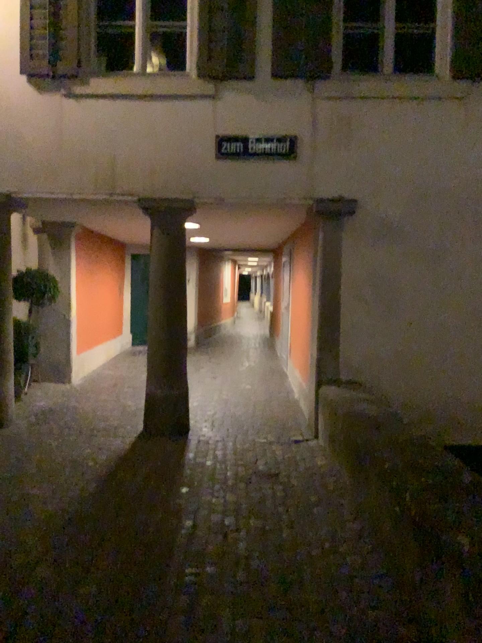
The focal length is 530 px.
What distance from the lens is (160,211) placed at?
16.2 ft

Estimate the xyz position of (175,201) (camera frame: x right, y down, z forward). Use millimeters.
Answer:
(-597, -1054, 4926)

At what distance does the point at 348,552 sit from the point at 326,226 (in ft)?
9.46

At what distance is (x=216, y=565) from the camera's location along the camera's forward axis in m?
2.88

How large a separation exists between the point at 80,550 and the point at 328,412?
2426mm

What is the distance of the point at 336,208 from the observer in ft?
16.1

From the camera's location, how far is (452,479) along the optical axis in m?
2.56

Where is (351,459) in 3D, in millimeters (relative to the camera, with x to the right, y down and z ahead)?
(740, 964, 3520)

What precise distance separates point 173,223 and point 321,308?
5.26 ft

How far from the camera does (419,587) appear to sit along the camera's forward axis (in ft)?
8.02

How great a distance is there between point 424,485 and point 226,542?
4.03ft

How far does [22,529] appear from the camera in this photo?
10.3 ft

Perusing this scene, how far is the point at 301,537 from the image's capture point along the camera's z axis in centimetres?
323

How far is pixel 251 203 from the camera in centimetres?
499

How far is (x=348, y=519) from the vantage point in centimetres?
342

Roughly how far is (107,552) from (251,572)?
810 mm

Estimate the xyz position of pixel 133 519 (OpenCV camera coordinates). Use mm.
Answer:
(-679, 1304, 3365)
